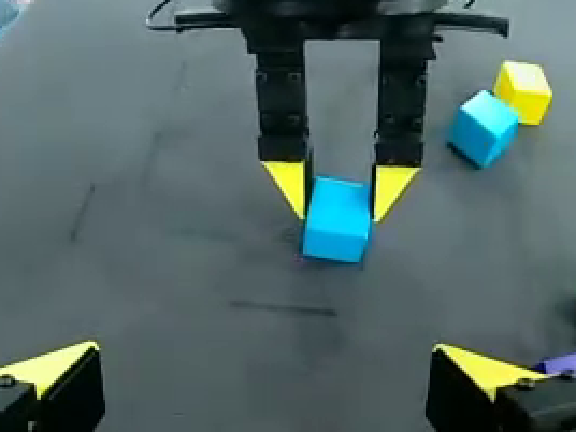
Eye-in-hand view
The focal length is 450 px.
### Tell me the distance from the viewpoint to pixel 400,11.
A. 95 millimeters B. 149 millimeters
A

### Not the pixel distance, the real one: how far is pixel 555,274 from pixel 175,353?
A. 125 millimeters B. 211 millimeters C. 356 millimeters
B

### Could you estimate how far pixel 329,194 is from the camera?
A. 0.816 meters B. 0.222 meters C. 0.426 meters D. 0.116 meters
B

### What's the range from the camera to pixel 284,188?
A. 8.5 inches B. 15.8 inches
A

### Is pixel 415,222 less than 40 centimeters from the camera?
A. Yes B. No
A

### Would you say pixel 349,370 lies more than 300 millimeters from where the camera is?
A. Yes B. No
B

